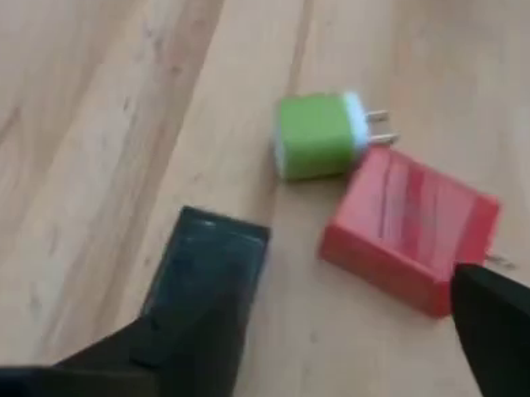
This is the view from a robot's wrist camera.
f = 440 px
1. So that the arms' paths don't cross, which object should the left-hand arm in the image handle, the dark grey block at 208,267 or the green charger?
The dark grey block
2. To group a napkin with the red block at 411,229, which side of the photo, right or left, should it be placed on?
Right
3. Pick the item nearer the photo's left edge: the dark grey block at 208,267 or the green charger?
The dark grey block
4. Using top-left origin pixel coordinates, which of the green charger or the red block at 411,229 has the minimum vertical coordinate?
The green charger
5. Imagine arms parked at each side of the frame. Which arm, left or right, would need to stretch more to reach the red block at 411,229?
Left
